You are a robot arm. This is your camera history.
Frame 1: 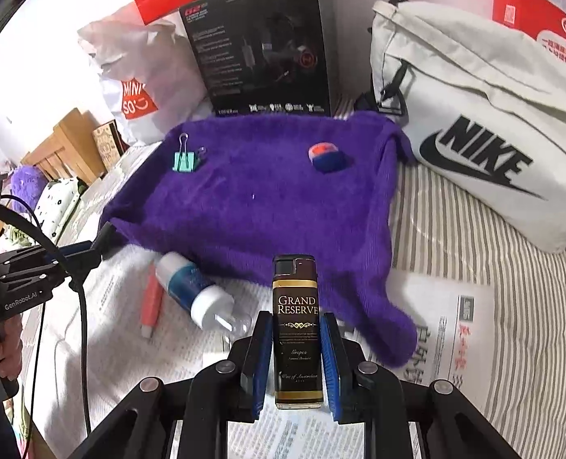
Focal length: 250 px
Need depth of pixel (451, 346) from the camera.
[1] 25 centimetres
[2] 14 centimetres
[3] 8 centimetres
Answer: [2]
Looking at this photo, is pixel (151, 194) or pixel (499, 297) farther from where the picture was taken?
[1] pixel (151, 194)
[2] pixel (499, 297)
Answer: [1]
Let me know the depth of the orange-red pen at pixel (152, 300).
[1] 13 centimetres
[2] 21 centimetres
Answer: [2]
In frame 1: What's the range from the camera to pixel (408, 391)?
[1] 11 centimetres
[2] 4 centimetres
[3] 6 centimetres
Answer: [3]
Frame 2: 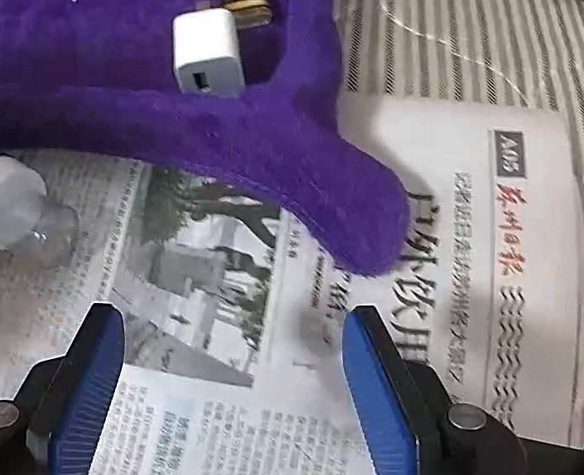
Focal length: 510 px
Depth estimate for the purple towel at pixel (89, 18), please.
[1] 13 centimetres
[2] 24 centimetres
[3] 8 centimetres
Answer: [2]
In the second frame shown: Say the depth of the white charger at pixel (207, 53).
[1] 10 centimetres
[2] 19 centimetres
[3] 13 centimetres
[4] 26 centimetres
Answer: [2]
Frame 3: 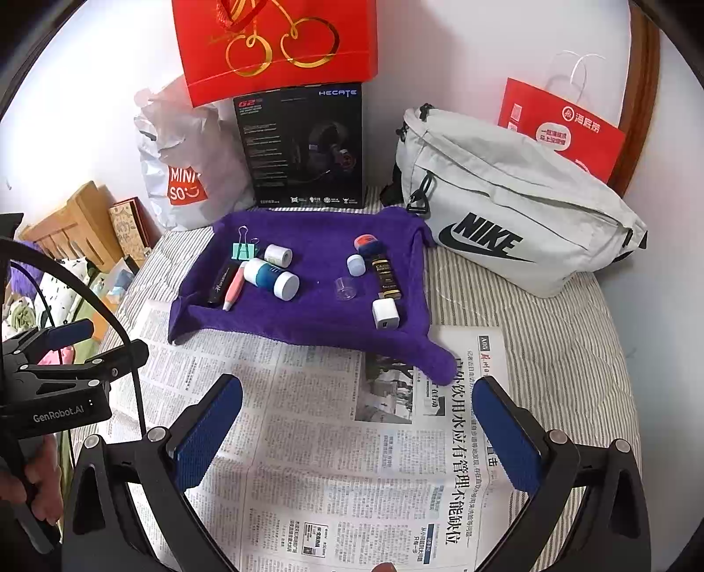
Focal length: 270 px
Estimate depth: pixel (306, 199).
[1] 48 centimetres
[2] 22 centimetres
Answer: [1]
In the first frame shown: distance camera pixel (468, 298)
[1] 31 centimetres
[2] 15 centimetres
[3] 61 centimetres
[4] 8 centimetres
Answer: [2]
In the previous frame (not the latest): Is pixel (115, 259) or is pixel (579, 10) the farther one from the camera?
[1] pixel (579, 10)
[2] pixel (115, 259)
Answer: [1]
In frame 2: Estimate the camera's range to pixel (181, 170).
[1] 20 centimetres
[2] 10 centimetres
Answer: [1]
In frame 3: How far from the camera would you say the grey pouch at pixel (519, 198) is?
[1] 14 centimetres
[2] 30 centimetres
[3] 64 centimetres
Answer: [2]
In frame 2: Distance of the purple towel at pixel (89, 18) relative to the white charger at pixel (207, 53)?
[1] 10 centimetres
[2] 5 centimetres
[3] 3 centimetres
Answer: [1]
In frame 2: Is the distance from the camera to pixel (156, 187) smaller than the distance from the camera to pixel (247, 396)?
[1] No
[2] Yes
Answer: [1]
